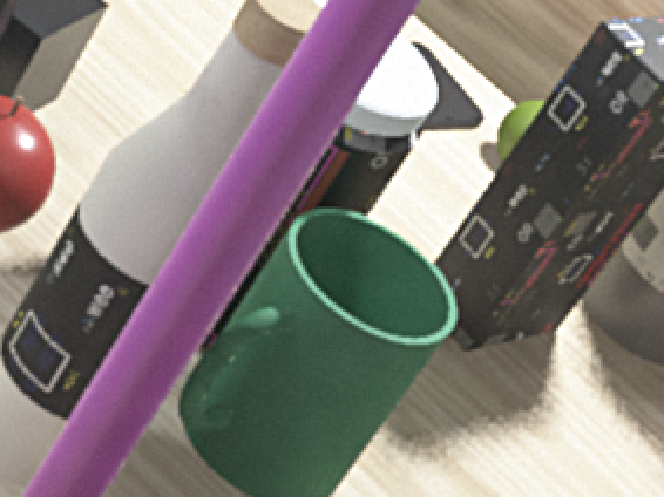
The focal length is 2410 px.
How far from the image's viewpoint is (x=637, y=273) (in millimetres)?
1246

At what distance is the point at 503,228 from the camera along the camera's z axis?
1160 mm

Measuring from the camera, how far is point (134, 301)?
2.958 ft

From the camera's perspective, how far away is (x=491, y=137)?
1362mm

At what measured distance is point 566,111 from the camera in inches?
44.39

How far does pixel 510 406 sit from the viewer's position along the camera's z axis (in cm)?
117.0
